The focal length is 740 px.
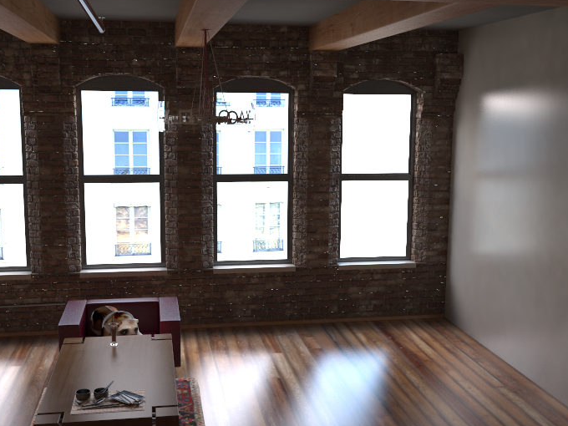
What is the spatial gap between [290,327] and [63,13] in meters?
4.15

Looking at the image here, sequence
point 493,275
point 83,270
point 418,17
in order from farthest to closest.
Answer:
point 83,270
point 493,275
point 418,17

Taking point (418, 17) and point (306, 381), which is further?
point (306, 381)

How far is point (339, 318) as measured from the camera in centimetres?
876

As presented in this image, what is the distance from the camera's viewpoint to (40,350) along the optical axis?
25.1 feet

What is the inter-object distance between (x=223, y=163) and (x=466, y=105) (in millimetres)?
2809

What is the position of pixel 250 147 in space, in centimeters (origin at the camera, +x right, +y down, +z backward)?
(-39, -75, -847)

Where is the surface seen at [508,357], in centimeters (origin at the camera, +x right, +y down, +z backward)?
(224, 144, -738)

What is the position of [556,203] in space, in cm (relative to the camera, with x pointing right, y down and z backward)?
(238, -8, -646)

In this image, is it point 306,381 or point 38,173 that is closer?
point 306,381

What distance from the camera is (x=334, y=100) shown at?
328 inches

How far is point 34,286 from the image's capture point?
318 inches

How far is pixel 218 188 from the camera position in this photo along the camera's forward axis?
845 centimetres

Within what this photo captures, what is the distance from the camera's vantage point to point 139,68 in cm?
790

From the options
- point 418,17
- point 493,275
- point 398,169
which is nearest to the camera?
point 418,17

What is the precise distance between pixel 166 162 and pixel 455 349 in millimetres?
3722

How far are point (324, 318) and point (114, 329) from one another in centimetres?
325

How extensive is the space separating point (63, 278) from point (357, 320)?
3395mm

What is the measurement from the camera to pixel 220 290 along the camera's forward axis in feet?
27.7

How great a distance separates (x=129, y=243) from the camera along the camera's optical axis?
8369 millimetres

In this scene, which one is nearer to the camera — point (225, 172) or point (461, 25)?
point (461, 25)

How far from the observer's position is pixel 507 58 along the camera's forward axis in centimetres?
732

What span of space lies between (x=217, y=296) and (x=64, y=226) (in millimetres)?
1855
